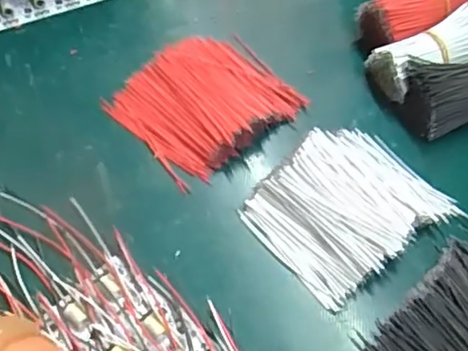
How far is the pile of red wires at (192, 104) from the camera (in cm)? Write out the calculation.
Opposite edges: (152, 154), (253, 55)
Physical size ~ 9.2 cm
Size in the image = sqrt((253 - 152)**2 + (154 - 55)**2) = 141 px
Focal length ~ 580 px
Depth = focal length * physical size / size in the image = 580 * 9.2 / 141 = 37.8 cm
